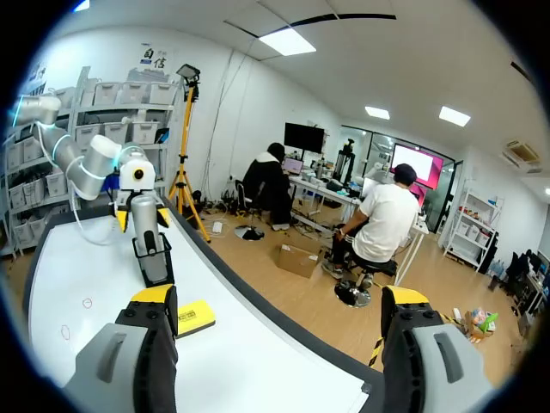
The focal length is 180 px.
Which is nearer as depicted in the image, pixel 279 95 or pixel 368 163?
pixel 279 95

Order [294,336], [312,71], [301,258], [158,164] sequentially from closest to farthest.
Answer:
[294,336]
[301,258]
[158,164]
[312,71]

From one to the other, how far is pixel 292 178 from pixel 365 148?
3927 millimetres

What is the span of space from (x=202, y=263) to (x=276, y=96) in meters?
3.550

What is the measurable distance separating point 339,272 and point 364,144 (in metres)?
4.507

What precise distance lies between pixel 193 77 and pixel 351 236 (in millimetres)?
2092

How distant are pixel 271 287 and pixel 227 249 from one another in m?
0.653

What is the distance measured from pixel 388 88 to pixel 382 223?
2861 mm

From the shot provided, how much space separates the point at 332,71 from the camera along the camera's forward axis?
244.7 centimetres

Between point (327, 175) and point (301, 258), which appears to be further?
point (327, 175)

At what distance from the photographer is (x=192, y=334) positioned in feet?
0.775

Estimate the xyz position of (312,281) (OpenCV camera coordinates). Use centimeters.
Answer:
(30.7, 66.3, 158.0)

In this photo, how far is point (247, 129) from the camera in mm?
2909

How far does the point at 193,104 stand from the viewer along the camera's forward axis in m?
2.030

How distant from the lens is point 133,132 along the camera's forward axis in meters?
1.179

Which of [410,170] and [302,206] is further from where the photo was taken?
[302,206]

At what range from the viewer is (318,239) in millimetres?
2404

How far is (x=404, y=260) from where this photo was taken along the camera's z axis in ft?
5.569

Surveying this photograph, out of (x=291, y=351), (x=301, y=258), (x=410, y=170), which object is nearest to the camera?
(x=291, y=351)

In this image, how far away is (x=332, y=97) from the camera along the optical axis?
3736 mm

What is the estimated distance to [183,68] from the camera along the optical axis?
1103 mm

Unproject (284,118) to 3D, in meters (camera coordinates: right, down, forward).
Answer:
(0.095, -1.915, 3.430)

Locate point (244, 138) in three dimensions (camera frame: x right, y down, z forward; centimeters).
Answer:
(-60.6, -123.8, 293.3)
